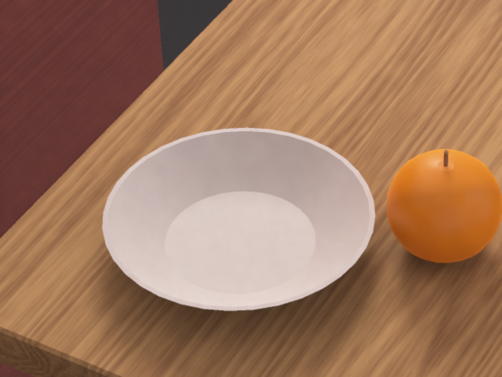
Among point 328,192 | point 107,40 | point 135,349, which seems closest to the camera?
point 135,349

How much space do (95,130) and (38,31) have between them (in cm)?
17.7

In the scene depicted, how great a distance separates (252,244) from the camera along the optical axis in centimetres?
109.1

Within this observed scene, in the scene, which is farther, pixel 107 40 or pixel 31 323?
pixel 107 40

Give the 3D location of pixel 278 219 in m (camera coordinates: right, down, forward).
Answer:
(0.016, 0.018, 1.106)

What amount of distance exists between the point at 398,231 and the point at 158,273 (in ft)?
0.445

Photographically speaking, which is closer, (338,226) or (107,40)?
(338,226)

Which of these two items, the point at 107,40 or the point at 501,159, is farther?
the point at 107,40

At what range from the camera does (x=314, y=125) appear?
117.6 cm

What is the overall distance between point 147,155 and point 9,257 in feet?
0.331

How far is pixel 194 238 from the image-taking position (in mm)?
1097

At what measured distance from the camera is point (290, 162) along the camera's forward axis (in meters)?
1.126

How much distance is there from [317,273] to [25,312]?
16.3 cm

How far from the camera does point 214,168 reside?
3.708 feet

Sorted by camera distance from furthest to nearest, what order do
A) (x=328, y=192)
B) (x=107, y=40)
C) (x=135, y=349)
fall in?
(x=107, y=40), (x=328, y=192), (x=135, y=349)

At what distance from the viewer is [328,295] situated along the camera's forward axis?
1.063 m

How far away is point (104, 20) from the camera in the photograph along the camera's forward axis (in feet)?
6.044

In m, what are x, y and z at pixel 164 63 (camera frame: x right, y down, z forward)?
(-0.108, -0.156, 2.391)

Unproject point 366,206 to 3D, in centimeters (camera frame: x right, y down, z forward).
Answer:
(6.5, 1.0, 108.2)

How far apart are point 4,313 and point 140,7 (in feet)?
2.858

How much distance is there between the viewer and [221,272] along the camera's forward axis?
3.526ft

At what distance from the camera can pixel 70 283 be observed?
1078mm

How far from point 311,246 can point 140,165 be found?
112 mm
